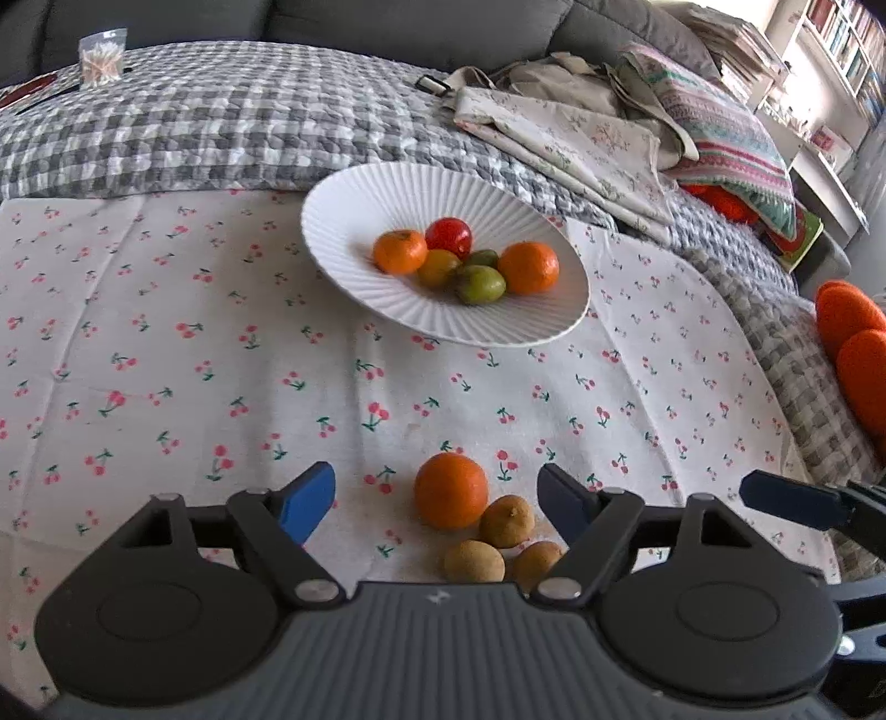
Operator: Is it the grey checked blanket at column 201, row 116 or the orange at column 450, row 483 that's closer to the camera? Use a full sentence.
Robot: Weighing the grey checked blanket at column 201, row 116 against the orange at column 450, row 483 for camera distance, the nearer is the orange.
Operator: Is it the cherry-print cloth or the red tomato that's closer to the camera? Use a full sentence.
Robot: Weighing the cherry-print cloth against the red tomato for camera distance, the nearer is the cherry-print cloth.
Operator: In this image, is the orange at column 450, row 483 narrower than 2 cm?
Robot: No.
